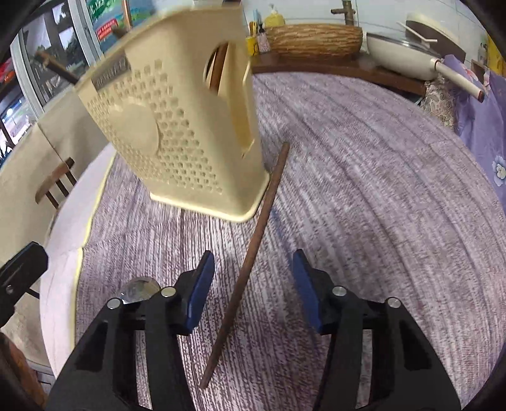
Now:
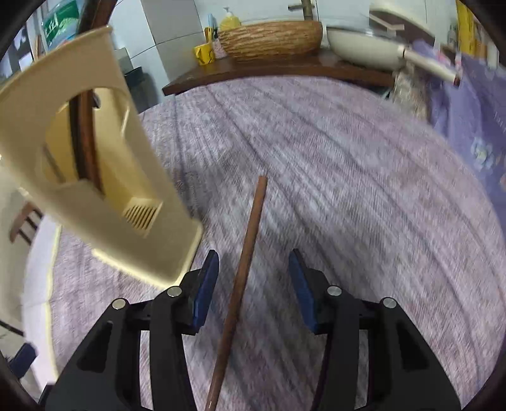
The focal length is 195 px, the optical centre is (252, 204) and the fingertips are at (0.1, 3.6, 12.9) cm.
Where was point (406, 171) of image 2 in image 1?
[427, 156]
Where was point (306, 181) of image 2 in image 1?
[351, 152]
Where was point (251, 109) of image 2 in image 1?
[301, 97]
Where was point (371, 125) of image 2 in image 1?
[400, 120]
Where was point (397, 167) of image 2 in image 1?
[420, 152]
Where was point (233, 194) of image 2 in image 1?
[294, 155]
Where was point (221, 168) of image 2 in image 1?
[281, 137]
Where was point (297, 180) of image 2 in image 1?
[344, 151]
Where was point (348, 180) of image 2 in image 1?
[382, 155]
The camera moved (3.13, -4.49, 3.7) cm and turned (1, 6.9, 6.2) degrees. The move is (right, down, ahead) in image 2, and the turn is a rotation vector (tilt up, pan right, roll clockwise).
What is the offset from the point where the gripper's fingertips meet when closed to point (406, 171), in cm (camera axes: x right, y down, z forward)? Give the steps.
Match in image 1: (427, 156)
Lens distortion: too large to triangulate
Estimated depth ≈ 15.3 cm
Right of the camera ≈ 16.0 cm
Down from the camera ≈ -3.4 cm
From the fingertips = (right, down, depth) - fingertips = (16.0, -3.4, 15.3) - (0.1, 3.6, 12.9) = (15.9, -7.0, 2.4) cm
Between the fingers? no
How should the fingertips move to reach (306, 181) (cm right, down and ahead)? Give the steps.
Match in image 1: (351, 152)
Lens distortion: too large to triangulate
Estimated depth ≈ 16.7 cm
Right of the camera = (x - centre x) · depth / focal length = (306 - 252) · 16.7 / 195 = 4.6 cm
Down from the camera = (y - centre y) · depth / focal length = (181 - 204) · 16.7 / 195 = -2.0 cm
From the fingertips = (right, down, depth) - fingertips = (4.6, -2.0, 16.7) - (0.1, 3.6, 12.9) = (4.5, -5.6, 3.8) cm
Between the fingers? no
